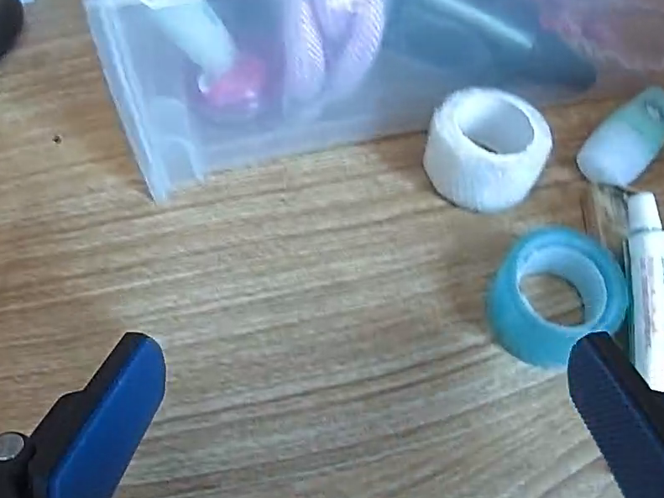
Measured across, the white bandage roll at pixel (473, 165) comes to 1.5 inches.
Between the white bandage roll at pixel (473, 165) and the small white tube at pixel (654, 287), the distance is 2.6 inches.
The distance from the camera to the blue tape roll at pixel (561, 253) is 5.7 inches.
